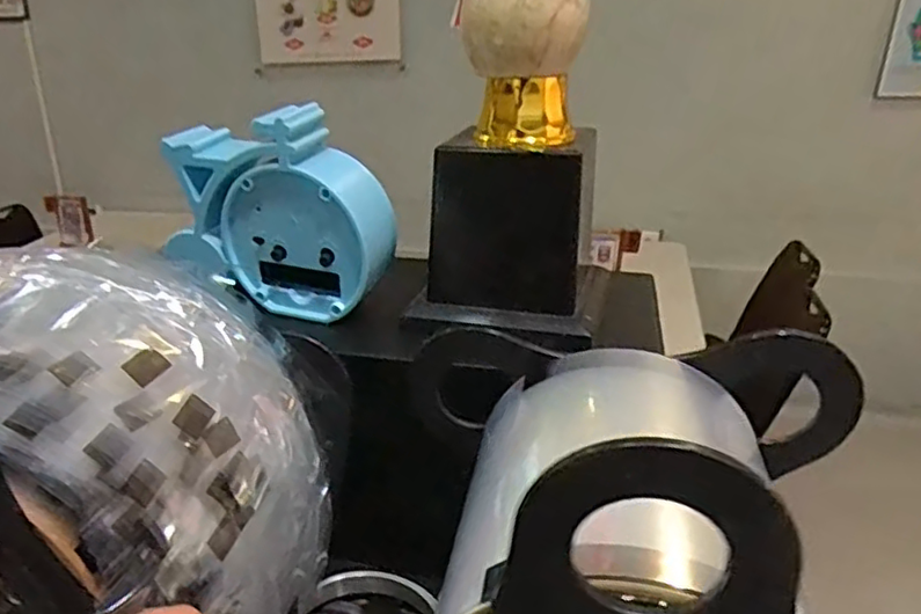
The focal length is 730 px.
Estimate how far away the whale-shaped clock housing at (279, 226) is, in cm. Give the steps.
Endpoints: (164, 247), (395, 247)
Real size ~ 12.5 cm
Size in the image = 395 - 164 = 231 px
Distance from the camera = focal length * real size / size in the image = 730 * 12.5 / 231 = 39.5 cm
